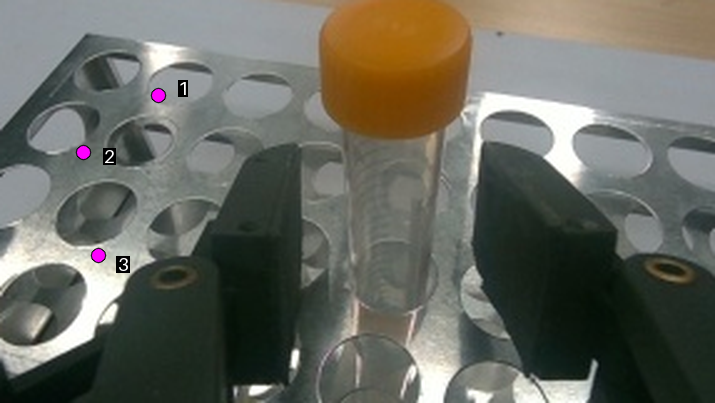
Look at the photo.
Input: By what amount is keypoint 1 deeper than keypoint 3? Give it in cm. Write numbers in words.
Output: Three centimetres.
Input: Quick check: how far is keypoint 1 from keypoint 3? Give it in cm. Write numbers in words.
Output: Five centimetres.
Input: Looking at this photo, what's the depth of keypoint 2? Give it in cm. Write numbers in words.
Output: Fourteen centimetres.
